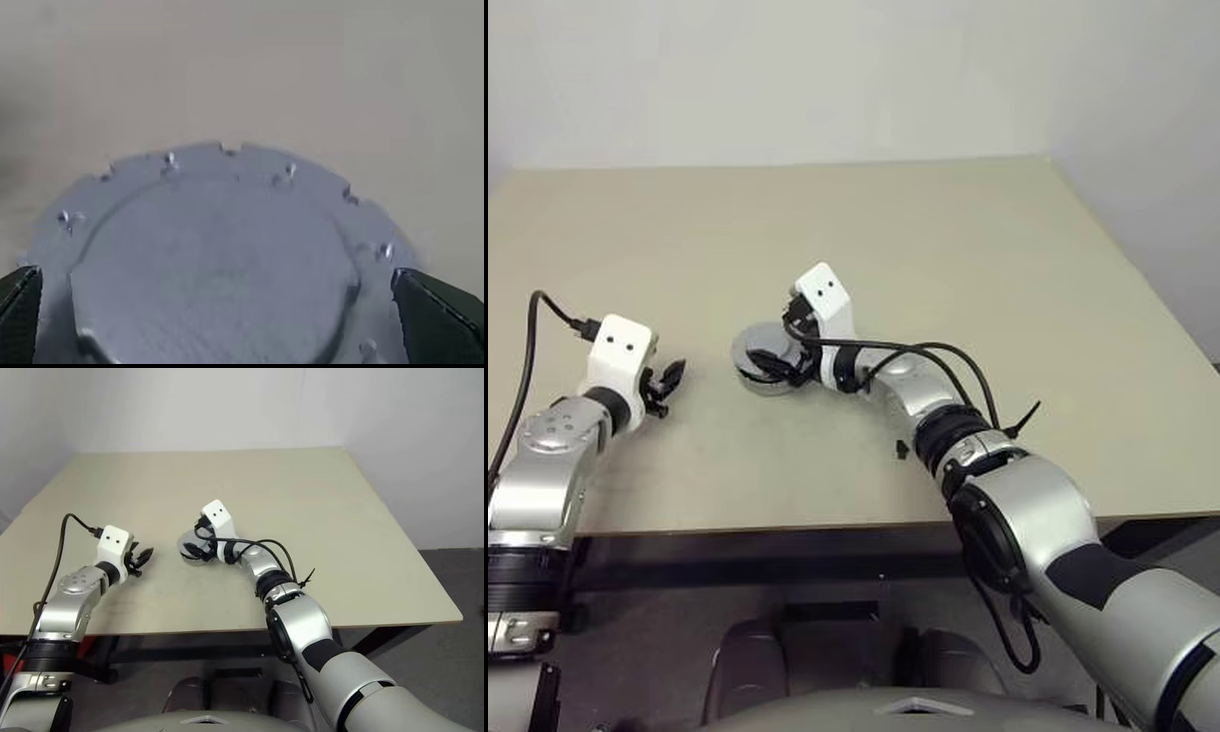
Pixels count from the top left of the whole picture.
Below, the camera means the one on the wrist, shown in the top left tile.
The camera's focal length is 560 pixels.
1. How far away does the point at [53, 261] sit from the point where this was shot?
About 112 mm.
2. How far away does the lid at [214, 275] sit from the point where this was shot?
About 105 mm.
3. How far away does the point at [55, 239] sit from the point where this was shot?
About 117 mm.
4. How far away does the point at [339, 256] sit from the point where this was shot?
About 110 mm.
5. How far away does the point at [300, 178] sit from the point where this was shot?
About 137 mm.
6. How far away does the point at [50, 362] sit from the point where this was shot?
About 98 mm.
